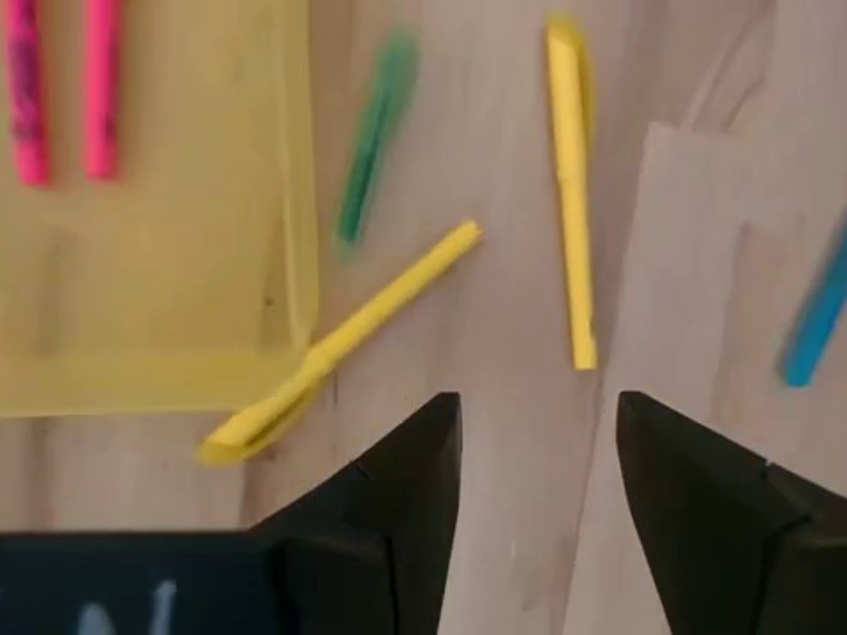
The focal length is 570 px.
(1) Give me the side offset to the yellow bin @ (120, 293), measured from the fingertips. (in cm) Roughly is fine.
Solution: Probably 15cm to the left.
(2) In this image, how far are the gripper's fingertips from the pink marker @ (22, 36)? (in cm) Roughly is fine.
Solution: It measures 23cm.
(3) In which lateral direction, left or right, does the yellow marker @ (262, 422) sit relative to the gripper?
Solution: Hmm, left.
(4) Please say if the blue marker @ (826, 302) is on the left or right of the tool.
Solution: Right, I think.
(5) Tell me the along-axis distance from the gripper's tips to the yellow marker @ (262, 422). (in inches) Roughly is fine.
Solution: That'd be 4in.
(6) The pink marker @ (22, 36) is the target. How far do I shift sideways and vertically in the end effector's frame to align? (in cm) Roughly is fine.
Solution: Move the gripper 18cm to the left and 8cm up.
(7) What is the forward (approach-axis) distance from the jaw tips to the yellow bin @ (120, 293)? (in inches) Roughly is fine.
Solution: 4in or so.
